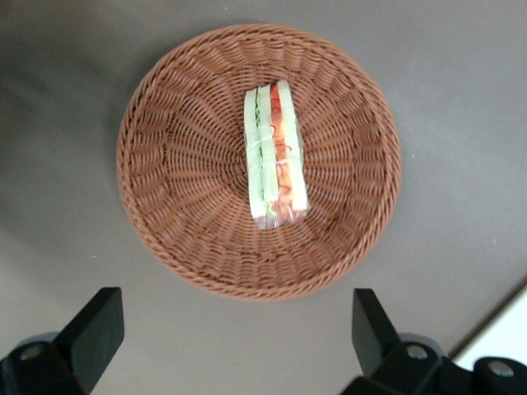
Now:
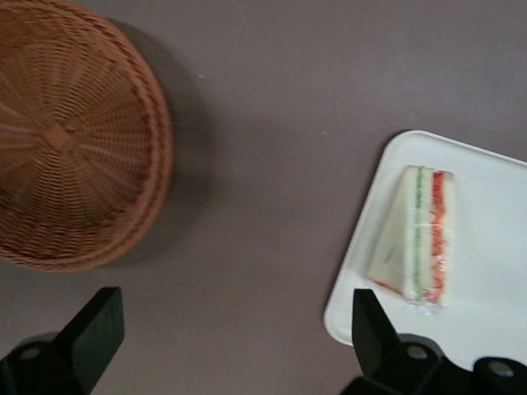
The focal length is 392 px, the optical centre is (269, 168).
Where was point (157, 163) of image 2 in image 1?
[370, 233]
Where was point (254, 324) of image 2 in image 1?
hidden
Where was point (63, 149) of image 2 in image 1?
hidden
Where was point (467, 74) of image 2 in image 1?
out of view
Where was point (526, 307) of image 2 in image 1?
out of view
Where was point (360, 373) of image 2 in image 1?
on the gripper
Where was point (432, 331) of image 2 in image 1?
out of view
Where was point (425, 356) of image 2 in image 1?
on the gripper
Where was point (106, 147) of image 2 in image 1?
hidden
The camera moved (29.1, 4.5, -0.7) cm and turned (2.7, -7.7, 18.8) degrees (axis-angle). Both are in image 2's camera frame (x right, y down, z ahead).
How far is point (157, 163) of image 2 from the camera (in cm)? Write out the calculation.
Match in image 1: (370, 233)
Lens distortion: small
With the camera's turn undone = (370, 233) rotated by (-2.7, 7.7, -18.8) degrees = (449, 208)
Disparity in x = 449 - 157 = 292 px
Pixels from centre = 449 - 269 = 180 px
Depth = (focal length · move right - pixels from centre · move ahead) / disparity = (392 · 29.1 - 180 · (-0.7)) / 292 = (11407.2 - (-126)) / 292 = 11533.2 / 292 = 39.5 cm
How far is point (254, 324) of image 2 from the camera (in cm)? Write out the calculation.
Match in image 1: hidden, so can't triangulate
Depth ≈ 48.7 cm
